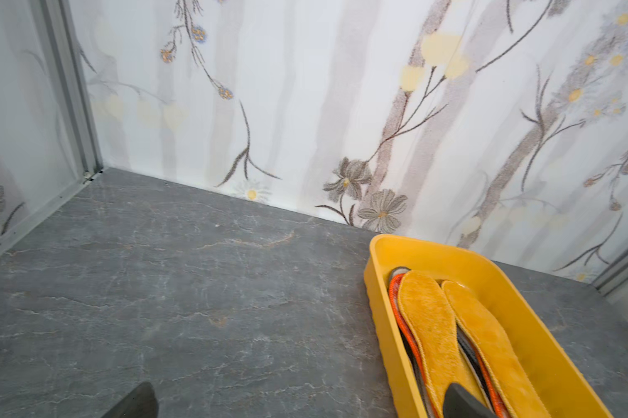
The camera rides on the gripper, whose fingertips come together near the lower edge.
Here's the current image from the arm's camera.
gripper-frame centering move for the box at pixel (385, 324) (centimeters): 10 right, 15 down
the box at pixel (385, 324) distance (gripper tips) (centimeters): 27
